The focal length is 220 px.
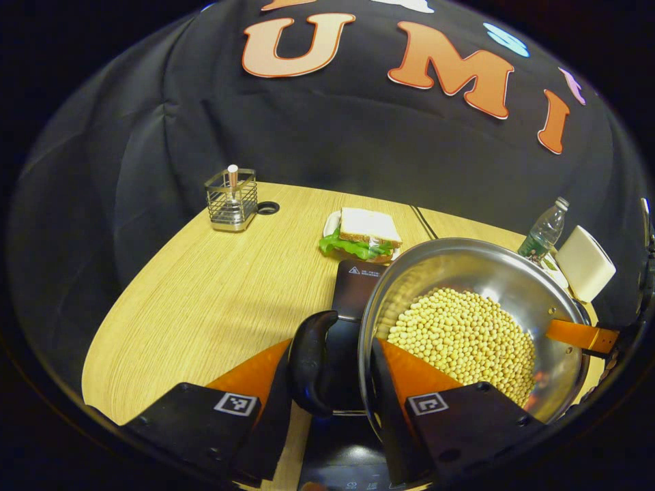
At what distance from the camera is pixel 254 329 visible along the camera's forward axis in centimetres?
25.5

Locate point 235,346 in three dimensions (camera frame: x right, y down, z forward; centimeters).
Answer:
(-11.6, 14.3, 22.9)

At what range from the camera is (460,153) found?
0.432 m

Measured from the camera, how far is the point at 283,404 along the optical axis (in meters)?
0.064

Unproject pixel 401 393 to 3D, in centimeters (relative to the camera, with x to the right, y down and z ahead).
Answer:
(3.0, 6.8, 6.5)

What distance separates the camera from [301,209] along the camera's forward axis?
50.8 centimetres

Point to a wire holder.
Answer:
[231,202]

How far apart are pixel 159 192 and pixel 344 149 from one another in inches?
23.62

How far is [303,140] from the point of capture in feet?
1.648

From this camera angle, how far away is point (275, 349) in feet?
0.376

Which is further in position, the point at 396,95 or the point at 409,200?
the point at 409,200

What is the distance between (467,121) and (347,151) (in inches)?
12.82

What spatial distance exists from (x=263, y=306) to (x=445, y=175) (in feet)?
1.798

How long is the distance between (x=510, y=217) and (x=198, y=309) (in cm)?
85.2

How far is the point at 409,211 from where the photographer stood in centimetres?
56.1

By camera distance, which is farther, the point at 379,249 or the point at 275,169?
the point at 275,169

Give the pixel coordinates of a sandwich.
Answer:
(364, 236)

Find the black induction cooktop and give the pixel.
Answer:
(357, 279)

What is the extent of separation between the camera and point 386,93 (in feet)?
1.237

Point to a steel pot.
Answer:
(480, 270)

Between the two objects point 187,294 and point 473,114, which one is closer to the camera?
point 187,294
